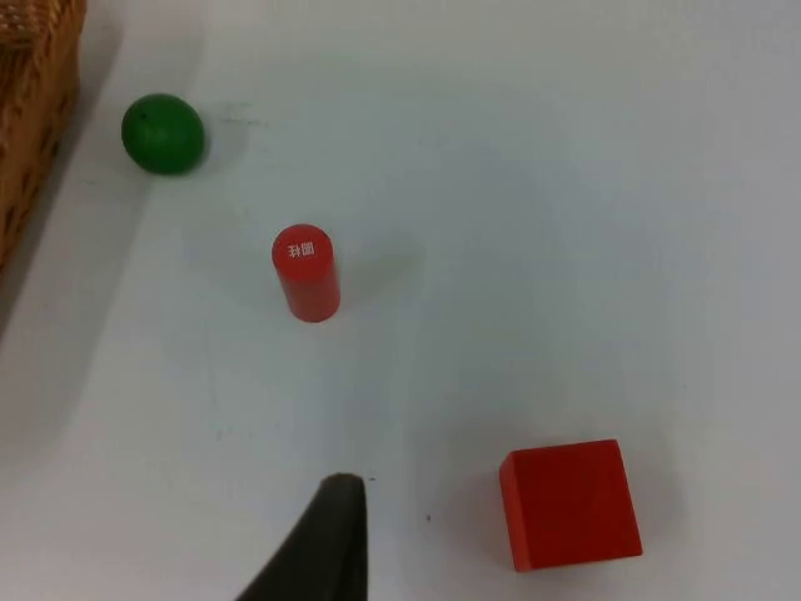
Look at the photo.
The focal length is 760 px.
(1) After a pan to centre the green ball at [163, 133] that goes twice as far as needed, on which side of centre does the green ball at [163, 133] end up, left or right?
Solution: right
(2) If a flashlight at the red cylinder at [306, 273] were aimed straight at the green ball at [163, 133], which way across the photo would its beam point, left or right?
Solution: left
